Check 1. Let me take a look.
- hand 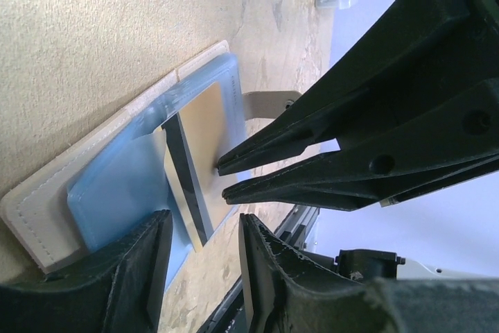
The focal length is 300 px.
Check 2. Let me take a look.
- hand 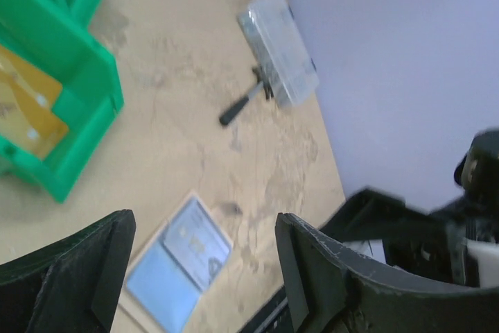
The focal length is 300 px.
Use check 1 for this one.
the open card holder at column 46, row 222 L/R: left
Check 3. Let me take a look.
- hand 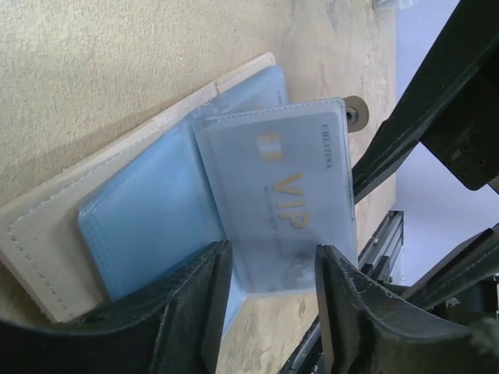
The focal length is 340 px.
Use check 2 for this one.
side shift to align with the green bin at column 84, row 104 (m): left 0.13
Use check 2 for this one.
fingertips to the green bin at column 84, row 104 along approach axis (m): 0.18
